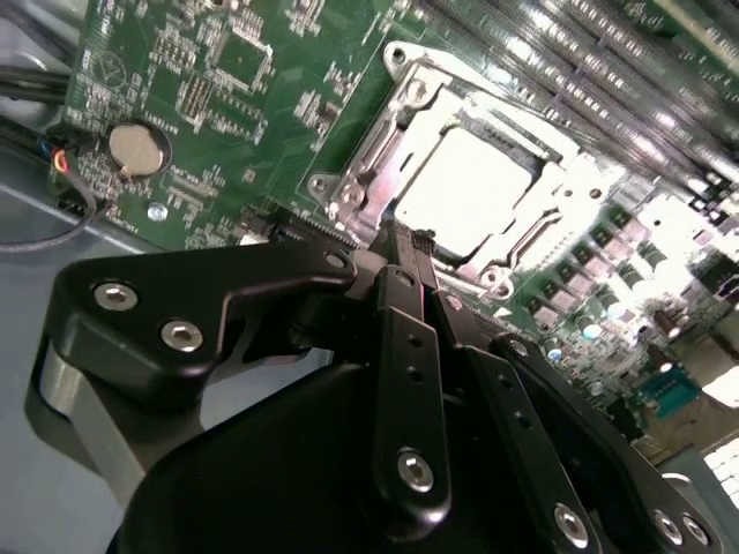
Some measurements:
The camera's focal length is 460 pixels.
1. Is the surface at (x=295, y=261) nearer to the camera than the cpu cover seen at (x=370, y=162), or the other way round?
surface at (x=295, y=261)
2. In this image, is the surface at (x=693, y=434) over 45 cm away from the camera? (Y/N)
N
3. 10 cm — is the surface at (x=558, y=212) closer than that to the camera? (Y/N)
N
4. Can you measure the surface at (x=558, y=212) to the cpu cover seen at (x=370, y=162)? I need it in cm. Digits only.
7.7
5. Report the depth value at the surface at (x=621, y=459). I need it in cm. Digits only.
8.9
